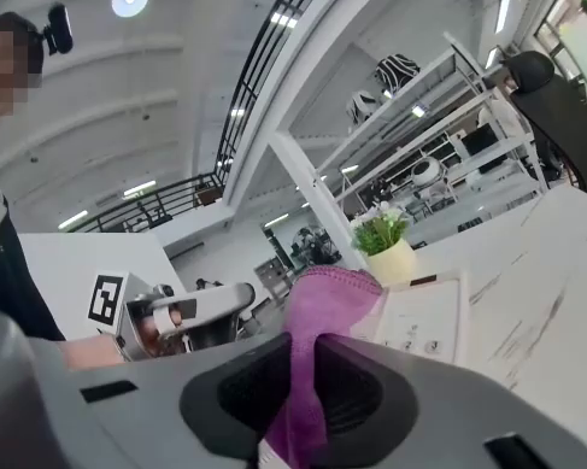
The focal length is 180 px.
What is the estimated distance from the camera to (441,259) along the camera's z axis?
33.1 cm

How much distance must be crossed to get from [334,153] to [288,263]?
12.228 ft

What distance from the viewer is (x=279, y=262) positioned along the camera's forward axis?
5146mm

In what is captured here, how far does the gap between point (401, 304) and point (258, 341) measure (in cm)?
20.0

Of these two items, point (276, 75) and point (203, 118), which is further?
point (203, 118)

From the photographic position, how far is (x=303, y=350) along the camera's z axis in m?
0.094

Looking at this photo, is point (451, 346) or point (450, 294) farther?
point (450, 294)

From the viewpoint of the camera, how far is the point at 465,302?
13.6cm

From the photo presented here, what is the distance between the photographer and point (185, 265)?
13.471 feet

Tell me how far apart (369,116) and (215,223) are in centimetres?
358.5

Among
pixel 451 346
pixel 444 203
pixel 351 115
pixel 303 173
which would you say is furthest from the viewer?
pixel 444 203

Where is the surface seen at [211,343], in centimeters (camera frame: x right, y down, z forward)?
(-9.4, 12.1, 17.7)

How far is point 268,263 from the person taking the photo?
5.016m

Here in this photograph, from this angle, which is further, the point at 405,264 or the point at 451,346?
the point at 405,264

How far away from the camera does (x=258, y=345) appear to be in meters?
0.083

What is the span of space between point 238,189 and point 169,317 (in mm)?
3746

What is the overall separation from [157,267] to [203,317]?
7.458ft

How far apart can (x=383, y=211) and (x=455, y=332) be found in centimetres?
32.2

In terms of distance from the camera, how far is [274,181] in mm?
4245

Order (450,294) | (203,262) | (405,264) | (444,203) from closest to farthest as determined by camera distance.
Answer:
(450,294) → (405,264) → (444,203) → (203,262)

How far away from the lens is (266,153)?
2.659 metres

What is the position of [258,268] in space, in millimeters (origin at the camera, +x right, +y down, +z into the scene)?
(-955, 912, 4858)

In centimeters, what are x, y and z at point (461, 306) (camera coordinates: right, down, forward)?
(17.0, 7.3, 13.5)
